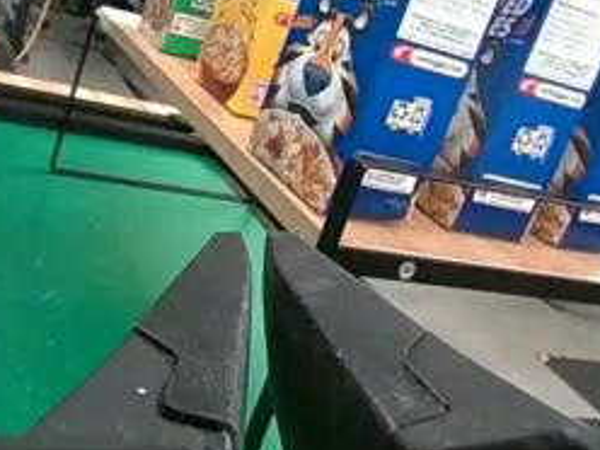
Measured from the camera, pixel <531, 267> is 0.33 m away.
The distance between the lens and pixel <475, 25> is 0.30 m.
The real-world distance between pixel <335, 47> and pixel <73, 235> is approximately 0.29 m.
By my estimate, pixel <6, 114> is 0.68 m from the camera.
From the lens, pixel <335, 47> is about 0.31 m away.
The estimated depth of pixel <73, 235> from the camera is 0.53 m.
